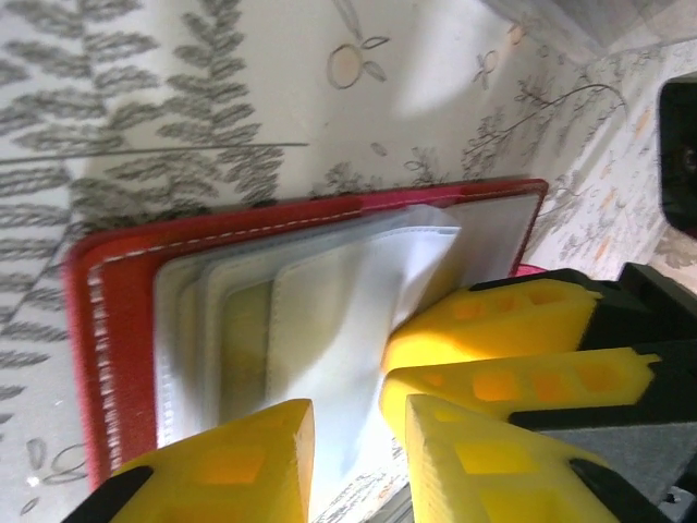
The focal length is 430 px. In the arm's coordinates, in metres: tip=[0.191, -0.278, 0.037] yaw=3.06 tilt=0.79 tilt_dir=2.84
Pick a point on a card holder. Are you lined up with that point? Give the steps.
Card holder: pixel (340, 299)
Spot straight below the gripper: (311, 376)
Offset right in the image ≈ 0.010 m
Offset up in the image ≈ 0.019 m
Image right, in the arm's axes = (cos(yaw), sin(yaw)) = (cos(3.06), sin(3.06)) = (-0.997, 0.082)
Image up, in the arm's axes = (-sin(yaw), cos(yaw)) = (-0.082, -0.997)
Move = offset right * image right + offset up * image up = 0.010 * (-0.997, 0.082) + 0.019 * (-0.082, -0.997) = (-0.012, -0.018) m
Target = tip + move = (0.191, -0.278) + (-0.012, -0.018) = (0.179, -0.296) m
Distance to move = sqrt((-0.012)^2 + (-0.018)^2) = 0.022 m
Lined up (within 0.02 m)? 0.022 >= 0.02, so no
